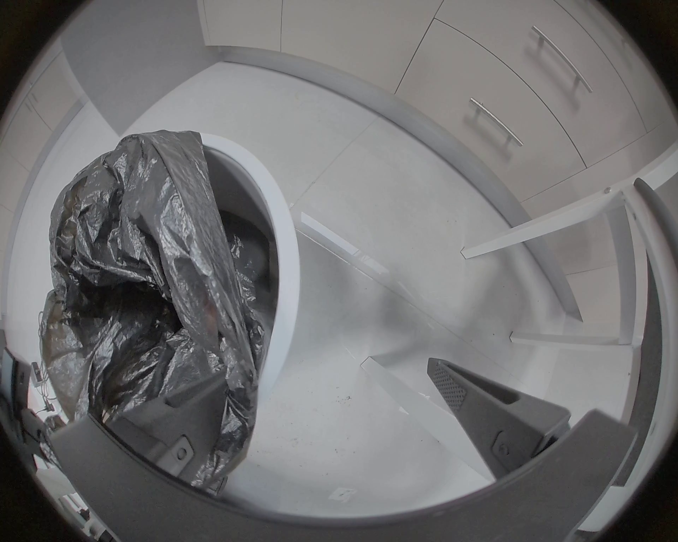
**Question:** So how much further back is point <403, 106> than point <298, 349>, then? Use a full sentence.
**Answer:** The front-to-back separation from point <298, 349> back to point <403, 106> is 7.3 cm.

**Question:** So how much further back is point <349, 191> than point <277, 223>, then? Use a full sentence.
**Answer:** The front-to-back separation from point <277, 223> back to point <349, 191> is 27.9 cm.

**Question:** is point <212, 123> closer than 16 cm to the camera
Yes or no?
**Answer:** No.

